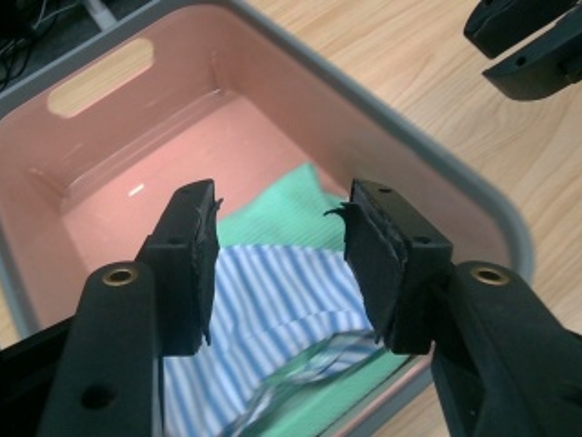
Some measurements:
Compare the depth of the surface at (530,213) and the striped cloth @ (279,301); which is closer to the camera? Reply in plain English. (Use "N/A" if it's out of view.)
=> Between the surface at (530,213) and the striped cloth @ (279,301), the one closer to the camera is the striped cloth @ (279,301).
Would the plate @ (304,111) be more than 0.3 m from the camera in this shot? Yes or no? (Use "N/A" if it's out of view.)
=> N/A
